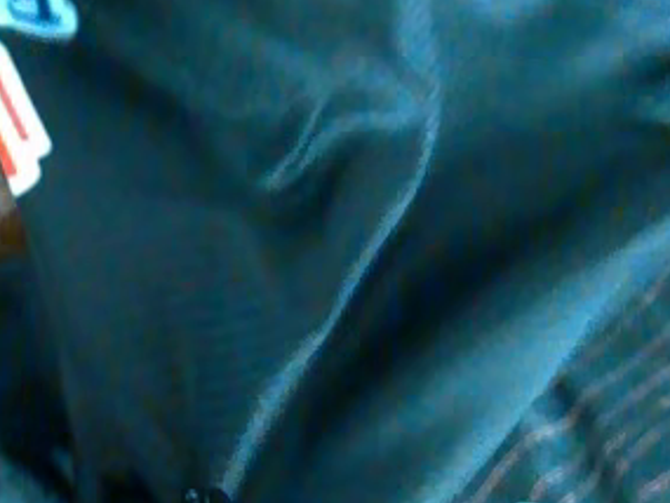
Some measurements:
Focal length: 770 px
(1) Guess how far point column 353, row 222 is from the lens.
Solution: ~16 cm
(2) what is distance of point column 285, row 170 to the camera
Solution: ~15 cm
(3) Straight-line distance, point column 285, row 170 to point column 365, row 170?
Solution: ~2 cm
(4) Depth to point column 506, row 471, please.
Solution: ~20 cm
(5) what is the distance from camera to point column 642, row 457 minus the distance to point column 36, row 346
Solution: ~8 cm
